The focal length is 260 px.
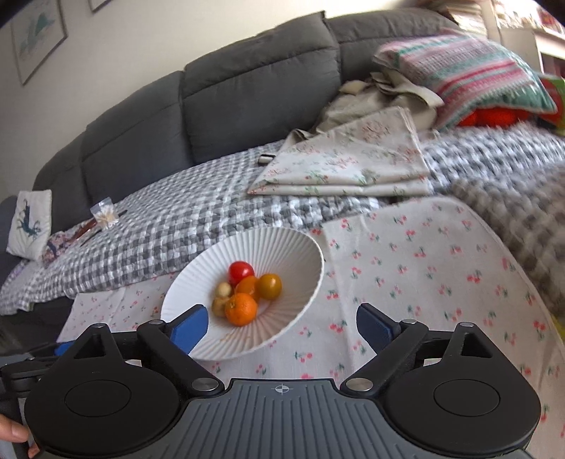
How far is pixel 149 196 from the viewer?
784mm

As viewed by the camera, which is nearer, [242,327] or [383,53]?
[242,327]

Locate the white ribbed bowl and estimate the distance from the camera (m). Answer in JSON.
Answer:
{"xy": [198, 279], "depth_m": 0.371}

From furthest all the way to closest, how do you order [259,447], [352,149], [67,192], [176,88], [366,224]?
[67,192] → [176,88] → [352,149] → [366,224] → [259,447]

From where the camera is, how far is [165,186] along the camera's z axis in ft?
2.59

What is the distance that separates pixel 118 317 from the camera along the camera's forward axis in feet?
1.32

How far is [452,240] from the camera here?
271 millimetres

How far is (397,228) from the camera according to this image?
1.097ft

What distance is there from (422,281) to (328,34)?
885mm

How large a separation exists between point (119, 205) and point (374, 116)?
91.5 centimetres

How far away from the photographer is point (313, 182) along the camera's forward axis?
42.2 cm

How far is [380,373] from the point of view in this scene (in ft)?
0.20

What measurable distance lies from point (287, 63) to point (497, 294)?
86.1 centimetres

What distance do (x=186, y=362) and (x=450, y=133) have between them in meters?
0.60

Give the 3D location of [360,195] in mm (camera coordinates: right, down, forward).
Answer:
(120, -76, 394)

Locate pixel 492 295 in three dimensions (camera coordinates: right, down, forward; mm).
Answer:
(207, 51, 197)

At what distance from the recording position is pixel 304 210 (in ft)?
1.36

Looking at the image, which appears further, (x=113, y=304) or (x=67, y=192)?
(x=67, y=192)
